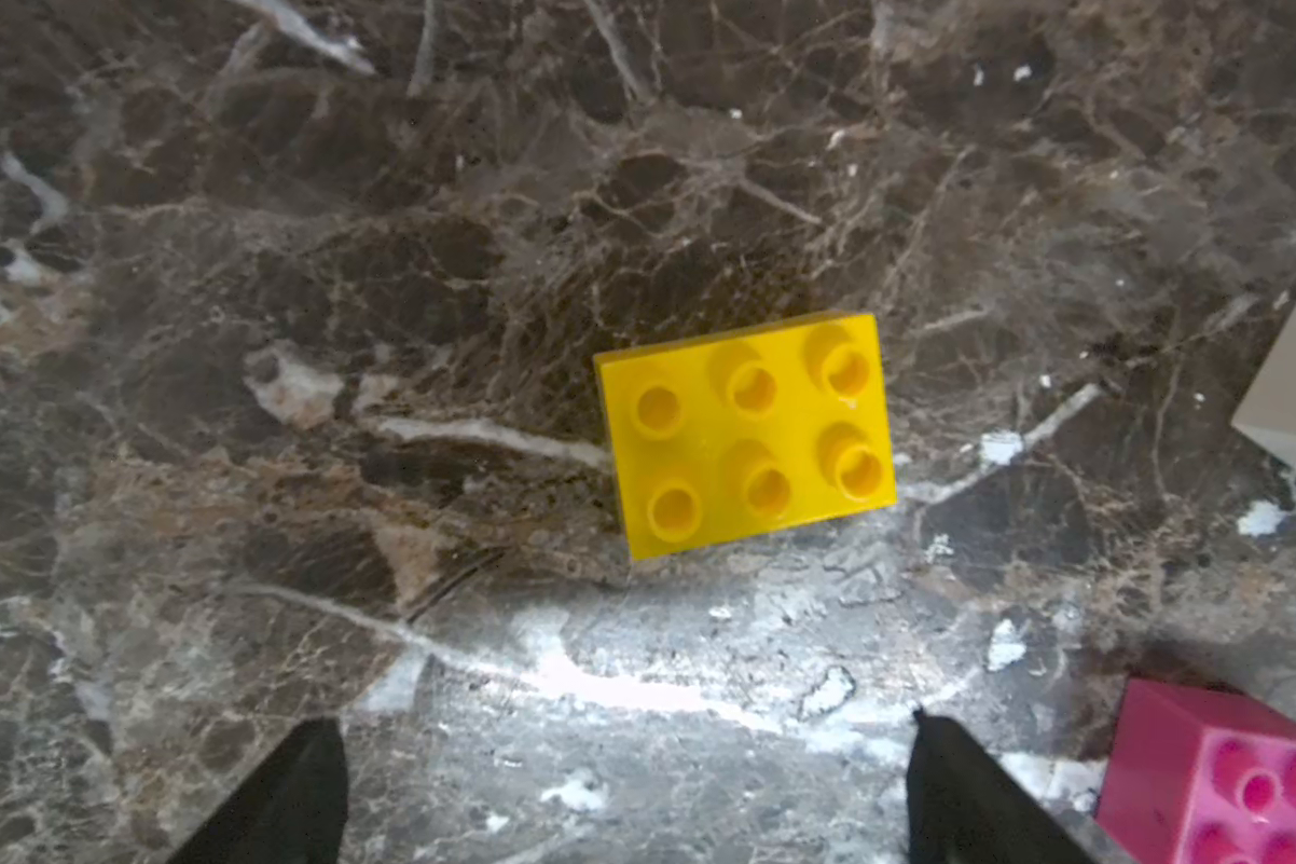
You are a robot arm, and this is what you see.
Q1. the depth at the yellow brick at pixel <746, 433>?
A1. The distance between the lens and the yellow brick at pixel <746, 433> is 12.1 cm.

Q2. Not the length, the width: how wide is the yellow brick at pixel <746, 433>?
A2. From the image, the width of the yellow brick at pixel <746, 433> is estimated at 3.1 cm.

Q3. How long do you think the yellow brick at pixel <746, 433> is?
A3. Measured end to end, the yellow brick at pixel <746, 433> is approximately 4.7 cm.

